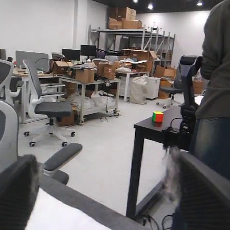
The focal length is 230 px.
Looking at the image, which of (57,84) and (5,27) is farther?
(5,27)

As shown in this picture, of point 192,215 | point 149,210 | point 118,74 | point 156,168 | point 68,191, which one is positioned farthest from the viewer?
point 118,74

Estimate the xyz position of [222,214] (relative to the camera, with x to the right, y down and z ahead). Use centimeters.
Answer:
(3.4, 3.1, 7.8)

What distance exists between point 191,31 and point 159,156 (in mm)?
4675

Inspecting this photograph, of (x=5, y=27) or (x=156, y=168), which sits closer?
(x=156, y=168)

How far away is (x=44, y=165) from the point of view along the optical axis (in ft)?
3.449

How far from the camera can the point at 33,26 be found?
16.418 feet

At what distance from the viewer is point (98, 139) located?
3072mm

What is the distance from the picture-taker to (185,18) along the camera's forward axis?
20.583ft

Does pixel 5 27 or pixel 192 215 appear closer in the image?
pixel 192 215

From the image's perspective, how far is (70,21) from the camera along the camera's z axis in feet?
18.998

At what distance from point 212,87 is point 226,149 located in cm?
26.7

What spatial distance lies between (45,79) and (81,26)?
10.650ft

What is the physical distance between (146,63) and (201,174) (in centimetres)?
583.6

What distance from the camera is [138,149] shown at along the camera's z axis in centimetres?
148.0

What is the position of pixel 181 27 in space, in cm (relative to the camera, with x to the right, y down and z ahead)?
(178.9, -236.4, 636.6)

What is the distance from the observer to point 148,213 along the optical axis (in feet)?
5.790

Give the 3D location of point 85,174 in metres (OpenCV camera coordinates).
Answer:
(-0.279, 0.553, 2.202)

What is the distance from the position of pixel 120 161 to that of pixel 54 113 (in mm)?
935

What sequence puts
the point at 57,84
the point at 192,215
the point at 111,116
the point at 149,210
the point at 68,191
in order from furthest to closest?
1. the point at 111,116
2. the point at 57,84
3. the point at 149,210
4. the point at 68,191
5. the point at 192,215

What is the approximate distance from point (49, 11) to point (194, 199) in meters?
5.880

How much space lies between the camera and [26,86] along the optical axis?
3160mm

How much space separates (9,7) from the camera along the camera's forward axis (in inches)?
177.54
